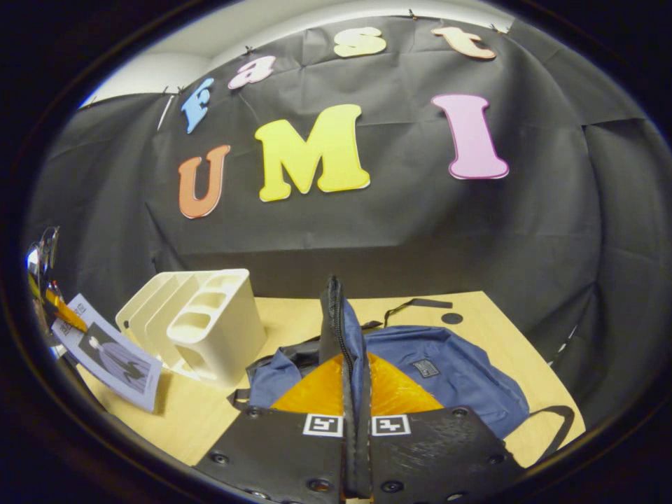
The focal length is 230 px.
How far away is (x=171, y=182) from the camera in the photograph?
86.2cm

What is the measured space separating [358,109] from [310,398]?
2.420 feet

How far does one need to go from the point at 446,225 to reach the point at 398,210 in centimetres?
13.3

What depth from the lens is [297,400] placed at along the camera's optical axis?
0.081 metres

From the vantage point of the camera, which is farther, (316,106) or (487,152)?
(316,106)

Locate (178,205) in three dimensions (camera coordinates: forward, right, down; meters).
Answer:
(0.853, -0.720, -0.261)

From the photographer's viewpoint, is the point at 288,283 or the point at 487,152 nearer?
the point at 487,152

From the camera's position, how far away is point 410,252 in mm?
599

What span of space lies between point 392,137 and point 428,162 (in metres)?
0.127

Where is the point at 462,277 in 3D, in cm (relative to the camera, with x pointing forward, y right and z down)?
(59.2, 36.5, 7.7)

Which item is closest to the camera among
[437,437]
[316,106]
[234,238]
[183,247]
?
[437,437]

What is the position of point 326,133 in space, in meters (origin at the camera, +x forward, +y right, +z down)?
(0.605, -0.034, -0.404)

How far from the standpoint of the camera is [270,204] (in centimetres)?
70.5

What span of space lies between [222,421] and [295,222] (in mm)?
611

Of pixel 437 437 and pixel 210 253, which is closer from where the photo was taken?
pixel 437 437

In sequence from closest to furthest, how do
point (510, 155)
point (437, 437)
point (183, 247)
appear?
point (437, 437)
point (510, 155)
point (183, 247)

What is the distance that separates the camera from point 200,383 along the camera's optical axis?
0.331m

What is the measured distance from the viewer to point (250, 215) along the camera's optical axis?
73.4 centimetres

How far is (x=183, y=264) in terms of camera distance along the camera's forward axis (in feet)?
2.949

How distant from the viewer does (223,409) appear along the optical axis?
272 mm

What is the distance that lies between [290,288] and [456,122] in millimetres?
754

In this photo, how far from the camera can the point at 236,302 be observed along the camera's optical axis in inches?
15.68

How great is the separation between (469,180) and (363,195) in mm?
284
